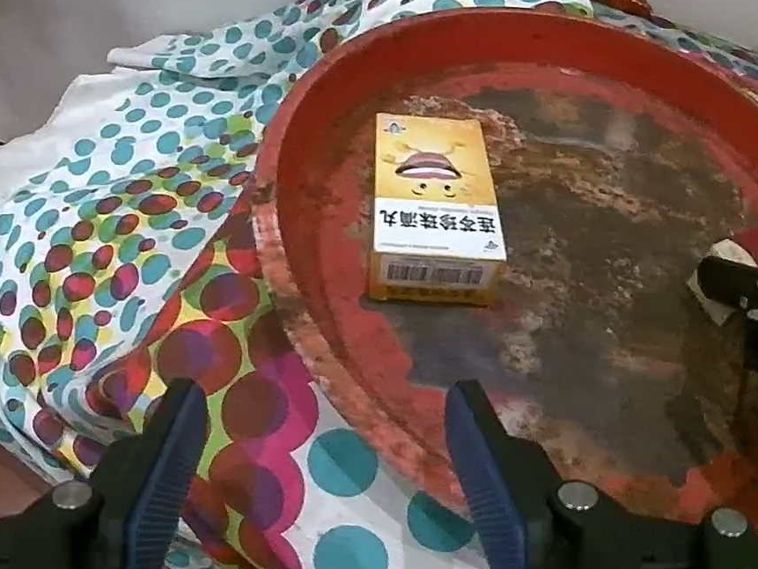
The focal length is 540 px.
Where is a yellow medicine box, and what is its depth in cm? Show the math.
Pixel: (437, 210)
Edge pixels: (373, 206), (499, 211)
Span in pixels = √((499 - 373)² + (211 - 206)²) = 126 px
Actual span ≈ 5.1 cm
Depth = focal length · actual span / span in pixels = 540 · 5.1 / 126 = 21.9 cm
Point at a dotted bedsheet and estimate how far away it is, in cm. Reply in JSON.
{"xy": [52, 254], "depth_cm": 37.3}
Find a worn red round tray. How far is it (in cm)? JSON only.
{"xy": [325, 201], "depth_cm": 25.5}
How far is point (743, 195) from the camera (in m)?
0.25
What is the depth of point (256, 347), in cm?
20.8
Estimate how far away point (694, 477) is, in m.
0.16
